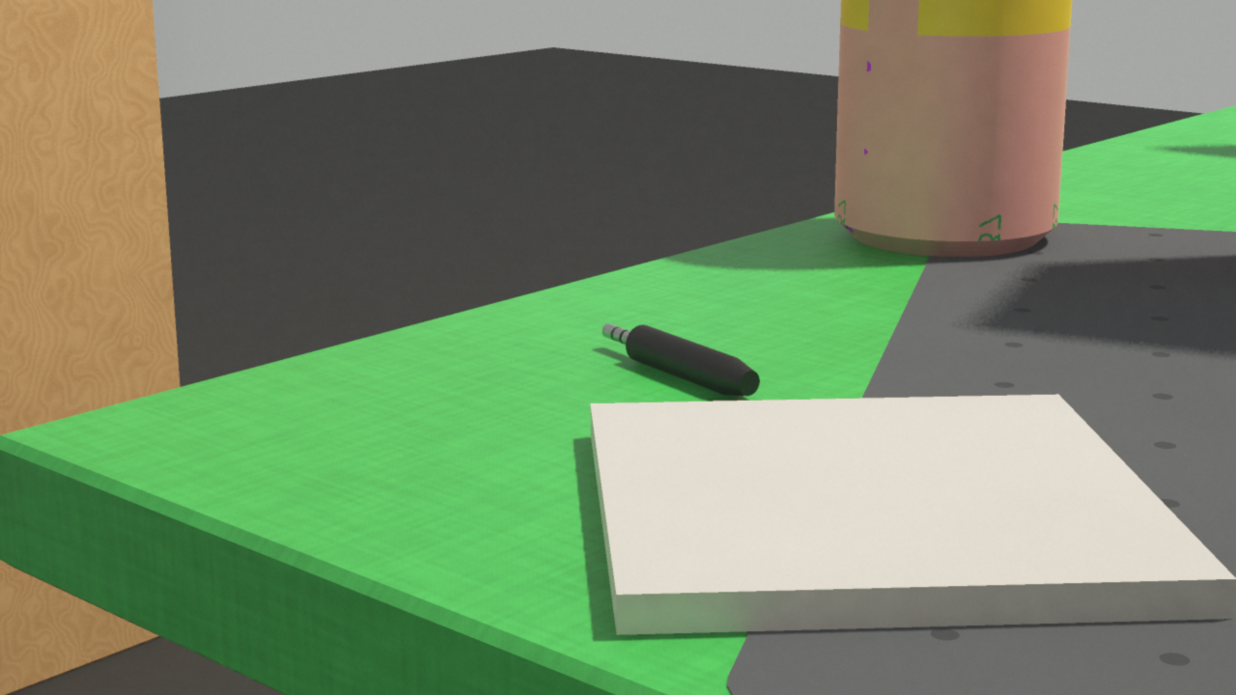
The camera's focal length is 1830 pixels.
> Camera distance of the spot at x=1221, y=289, in centimeters? Answer in a sentence.
That's 49.7 centimetres.
> Distance from the tile seen at x=884, y=518 to the spot at x=1014, y=77, in centimeters? Tell me briefly.
Roughly 23.8 centimetres.
> So which is further, the tile seen at x=884, y=518 or the plug seen at x=686, y=359? Tell me briefly.
The plug, I'd say.
> Quick one: depth of the spot at x=381, y=514, in centimeters? Tell me briefly.
Close to 33.7 centimetres.
> How much distance separates the camera from the spot at x=719, y=454, in centimeters? Answer in a sentence.
It's about 34.6 centimetres away.
> What distance is the spot at x=433, y=310 from the camera at, in centimeters? Tell me briefly.
Approximately 306.0 centimetres.
> distance the plug seen at x=686, y=359 and the spot at x=659, y=473
Report lengths in centimeters. Tell me briefly.
Just about 7.8 centimetres.
